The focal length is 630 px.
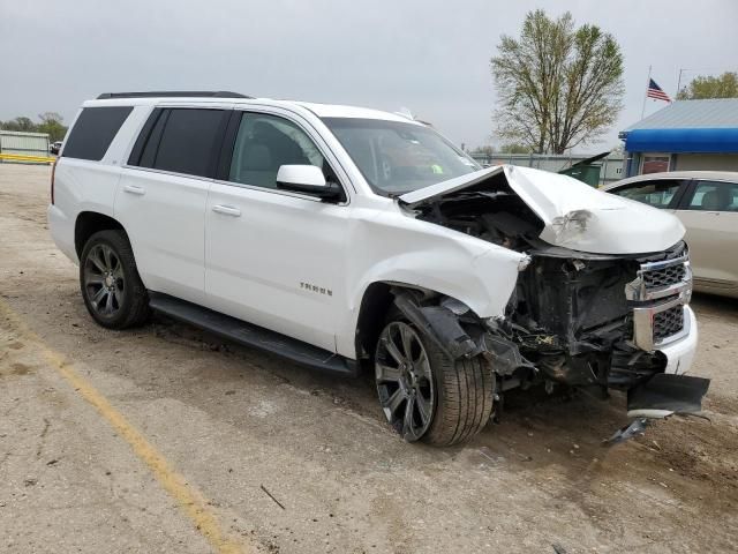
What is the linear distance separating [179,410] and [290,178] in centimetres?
165

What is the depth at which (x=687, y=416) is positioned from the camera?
10.8 feet

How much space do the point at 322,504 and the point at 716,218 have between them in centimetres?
647

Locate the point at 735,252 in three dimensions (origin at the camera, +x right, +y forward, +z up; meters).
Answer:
(4.22, 7.27, 0.29)

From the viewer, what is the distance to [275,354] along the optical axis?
4102 mm

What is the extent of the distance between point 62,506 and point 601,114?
3895 cm

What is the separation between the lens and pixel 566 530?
2930 millimetres

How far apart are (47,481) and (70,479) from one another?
0.34ft

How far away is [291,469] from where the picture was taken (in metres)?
3.37

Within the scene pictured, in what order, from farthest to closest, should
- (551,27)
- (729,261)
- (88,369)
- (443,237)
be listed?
1. (551,27)
2. (729,261)
3. (88,369)
4. (443,237)

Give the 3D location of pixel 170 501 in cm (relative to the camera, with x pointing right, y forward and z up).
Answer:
(-95, 301, -107)

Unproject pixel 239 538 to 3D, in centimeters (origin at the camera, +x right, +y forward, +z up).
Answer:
(-57, 277, -115)

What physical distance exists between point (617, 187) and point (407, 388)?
5.78 metres

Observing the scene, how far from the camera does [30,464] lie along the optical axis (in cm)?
328

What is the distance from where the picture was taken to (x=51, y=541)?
2.69 m

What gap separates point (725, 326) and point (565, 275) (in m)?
4.71

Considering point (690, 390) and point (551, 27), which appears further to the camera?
point (551, 27)

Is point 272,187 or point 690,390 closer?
point 690,390

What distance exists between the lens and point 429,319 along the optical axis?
3.32 meters

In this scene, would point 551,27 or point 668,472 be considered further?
point 551,27

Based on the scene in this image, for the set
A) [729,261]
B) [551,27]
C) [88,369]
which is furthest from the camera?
[551,27]

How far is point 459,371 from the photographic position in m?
3.33

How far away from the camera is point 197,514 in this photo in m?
2.92
